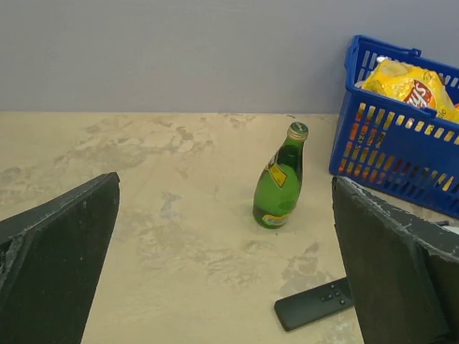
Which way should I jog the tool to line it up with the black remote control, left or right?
right

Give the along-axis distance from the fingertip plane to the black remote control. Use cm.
6.5

